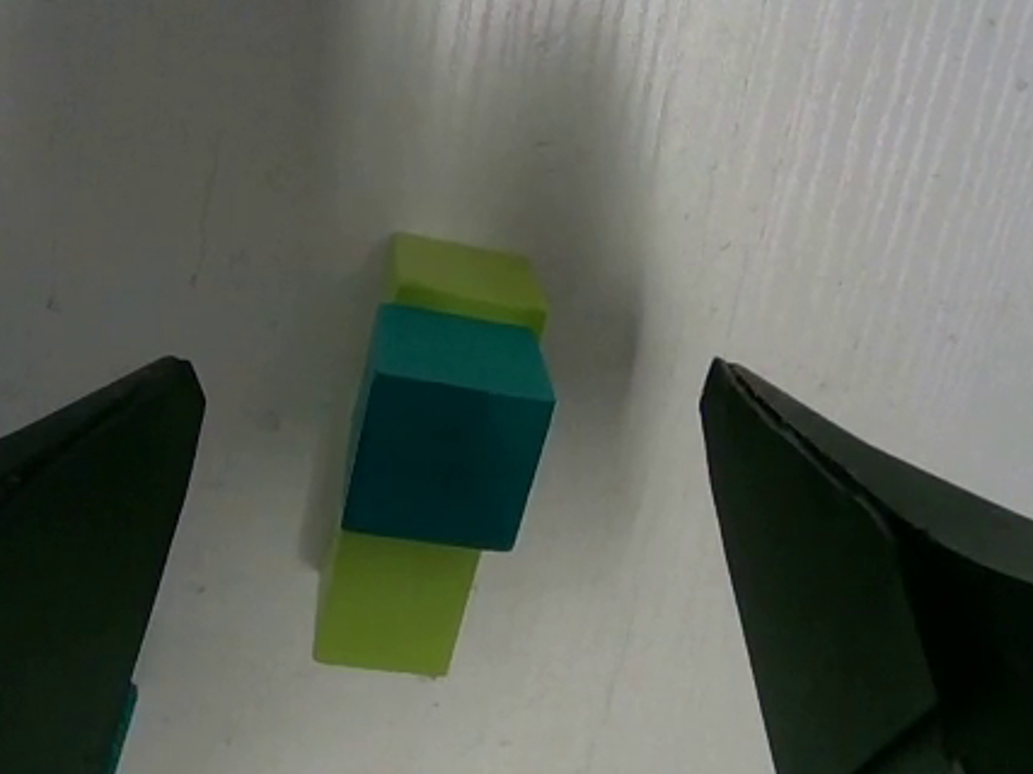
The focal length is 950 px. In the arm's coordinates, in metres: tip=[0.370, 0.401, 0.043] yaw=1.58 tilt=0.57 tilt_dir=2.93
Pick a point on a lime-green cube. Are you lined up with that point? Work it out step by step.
Lime-green cube: pixel (395, 593)
Spot straight below the gripper: (449, 385)
Offset right in the picture ~ -0.010 m
Offset up in the picture ~ -0.042 m
Picture right, in the arm's axes = (cos(yaw), sin(yaw)) = (cos(1.58), sin(1.58)) = (-0.009, 1.000)
Picture up, in the arm's axes = (-sin(yaw), cos(yaw)) = (-1.000, -0.009)
Move = offset right * picture right + offset up * picture up = -0.010 * (-0.009, 1.000) + (-0.042) * (-1.000, -0.009) = (0.042, -0.010) m
Goal = tip + move = (0.370, 0.401) + (0.042, -0.010) = (0.412, 0.391) m
Distance to move = sqrt(0.042**2 + (-0.010)**2) = 0.043 m
Lined up (within 0.02 m)? 0.043 >= 0.02, so no
